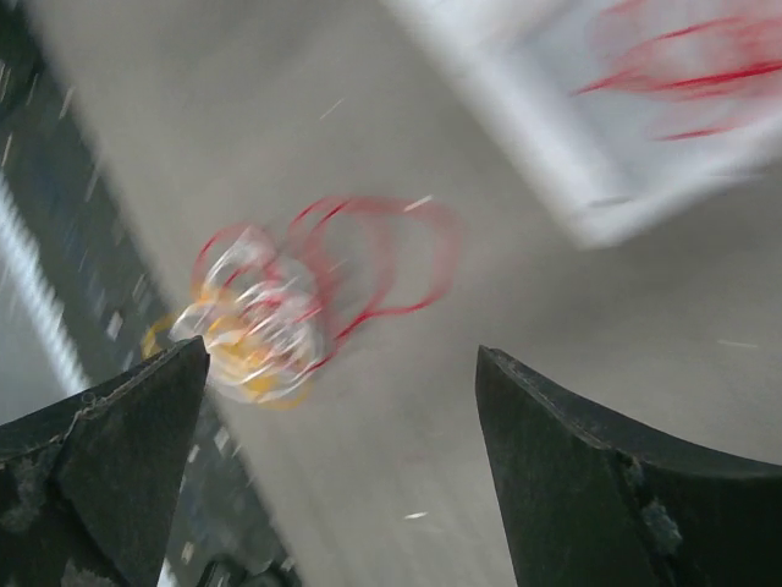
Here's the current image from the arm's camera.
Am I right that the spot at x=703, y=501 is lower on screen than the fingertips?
Yes.
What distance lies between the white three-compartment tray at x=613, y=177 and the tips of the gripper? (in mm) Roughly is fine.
194 millimetres.
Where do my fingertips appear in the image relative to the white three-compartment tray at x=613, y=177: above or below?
Below.
